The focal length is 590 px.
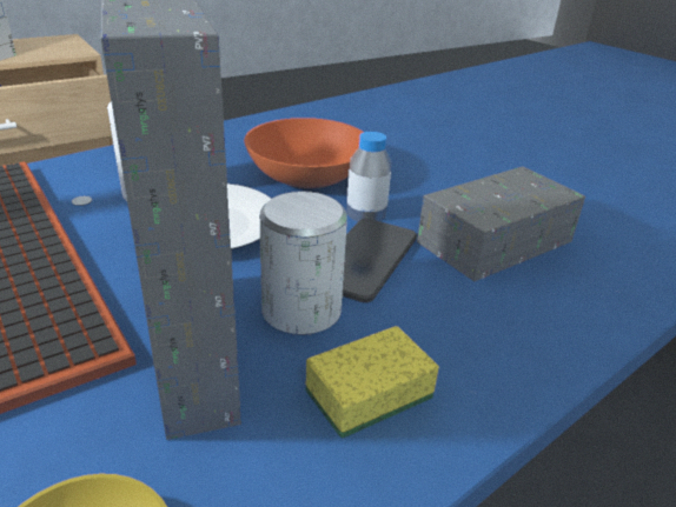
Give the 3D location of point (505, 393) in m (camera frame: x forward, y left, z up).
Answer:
(0.483, -0.137, -0.114)

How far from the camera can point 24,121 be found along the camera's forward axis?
120.5cm

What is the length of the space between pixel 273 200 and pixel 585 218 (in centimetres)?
43.5

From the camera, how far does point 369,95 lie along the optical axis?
1.119m

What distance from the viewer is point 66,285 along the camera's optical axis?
21.59 inches

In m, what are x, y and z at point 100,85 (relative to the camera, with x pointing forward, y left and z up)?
(1.254, 0.501, 0.356)

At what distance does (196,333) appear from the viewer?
38.3 centimetres

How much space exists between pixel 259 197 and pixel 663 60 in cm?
122.4

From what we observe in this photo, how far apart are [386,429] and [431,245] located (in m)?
0.263

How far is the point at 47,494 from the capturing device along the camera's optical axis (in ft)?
1.192

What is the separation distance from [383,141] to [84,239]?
348 mm

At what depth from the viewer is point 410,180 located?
2.674 ft

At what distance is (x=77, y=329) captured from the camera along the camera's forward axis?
19.56 inches

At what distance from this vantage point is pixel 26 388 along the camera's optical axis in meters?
0.443

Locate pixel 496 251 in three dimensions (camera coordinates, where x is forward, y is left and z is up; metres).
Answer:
(0.611, -0.163, 0.002)

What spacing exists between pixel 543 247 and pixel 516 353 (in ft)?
0.597

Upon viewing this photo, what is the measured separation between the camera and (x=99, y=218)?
2.259ft

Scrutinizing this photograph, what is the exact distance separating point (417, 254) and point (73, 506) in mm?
414
